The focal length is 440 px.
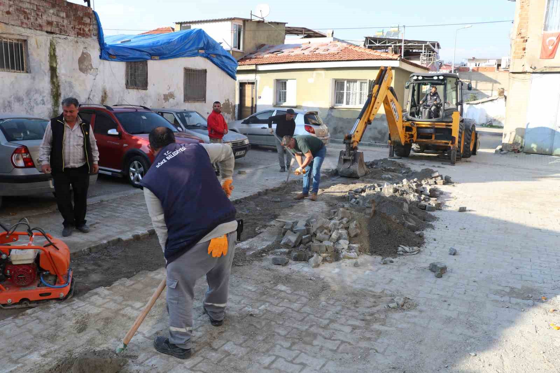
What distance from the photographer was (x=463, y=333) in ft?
13.3

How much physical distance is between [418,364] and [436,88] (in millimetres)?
13367

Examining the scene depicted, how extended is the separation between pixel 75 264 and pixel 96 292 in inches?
39.5

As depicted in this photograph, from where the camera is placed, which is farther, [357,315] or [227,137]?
[227,137]

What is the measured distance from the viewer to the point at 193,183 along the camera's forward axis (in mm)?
3420

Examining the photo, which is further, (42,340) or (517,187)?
(517,187)

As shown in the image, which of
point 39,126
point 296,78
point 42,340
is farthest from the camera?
point 296,78

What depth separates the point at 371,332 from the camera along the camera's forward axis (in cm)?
404

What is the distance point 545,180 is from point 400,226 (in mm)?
8191

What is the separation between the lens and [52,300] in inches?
174

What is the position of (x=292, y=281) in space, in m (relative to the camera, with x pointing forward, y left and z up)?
(5.14, -0.15, -1.12)

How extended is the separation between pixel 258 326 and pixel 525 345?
237 centimetres

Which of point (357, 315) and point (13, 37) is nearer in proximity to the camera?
point (357, 315)

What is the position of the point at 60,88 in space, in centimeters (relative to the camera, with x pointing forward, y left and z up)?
(1170, 584, 261)

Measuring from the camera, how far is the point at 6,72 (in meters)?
10.4

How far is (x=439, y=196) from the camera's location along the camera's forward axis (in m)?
9.99

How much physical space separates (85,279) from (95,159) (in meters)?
2.01

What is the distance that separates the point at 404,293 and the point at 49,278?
12.3 ft

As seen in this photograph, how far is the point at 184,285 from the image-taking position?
351cm

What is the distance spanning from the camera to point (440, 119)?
48.3 ft

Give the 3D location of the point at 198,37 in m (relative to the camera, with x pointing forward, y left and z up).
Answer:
(16.03, 2.98, 5.44)

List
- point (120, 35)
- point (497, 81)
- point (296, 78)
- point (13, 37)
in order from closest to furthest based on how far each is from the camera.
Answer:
point (13, 37)
point (120, 35)
point (296, 78)
point (497, 81)

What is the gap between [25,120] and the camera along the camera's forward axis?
25.0ft
